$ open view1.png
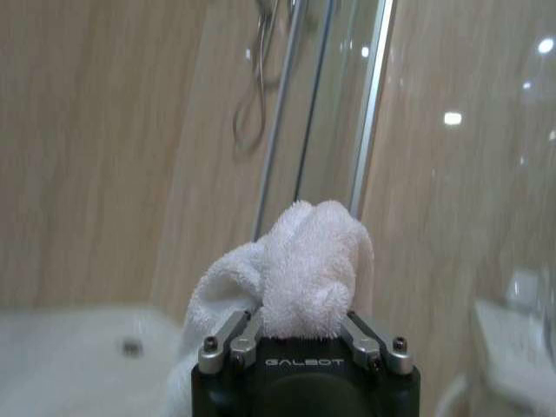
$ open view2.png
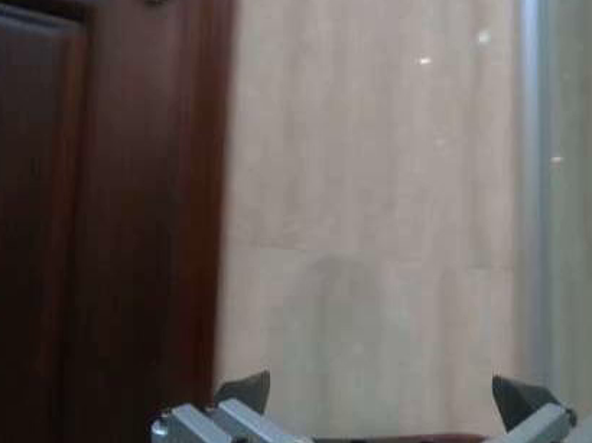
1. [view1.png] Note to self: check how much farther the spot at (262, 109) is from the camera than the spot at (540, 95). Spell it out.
Two hundred eighty millimetres.
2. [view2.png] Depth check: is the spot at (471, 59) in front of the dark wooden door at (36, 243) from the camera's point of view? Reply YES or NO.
NO.
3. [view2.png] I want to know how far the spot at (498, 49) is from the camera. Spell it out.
Seven hundred seventy-five millimetres.
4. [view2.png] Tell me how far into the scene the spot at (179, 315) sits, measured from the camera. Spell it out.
Six hundred eight millimetres.
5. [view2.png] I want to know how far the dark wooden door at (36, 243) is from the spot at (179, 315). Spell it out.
One hundred sixty-five millimetres.
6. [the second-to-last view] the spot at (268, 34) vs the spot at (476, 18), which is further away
The spot at (268, 34).
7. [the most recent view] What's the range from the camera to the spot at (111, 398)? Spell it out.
Five hundred eighty-five millimetres.
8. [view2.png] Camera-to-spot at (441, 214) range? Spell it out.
Seven hundred six millimetres.
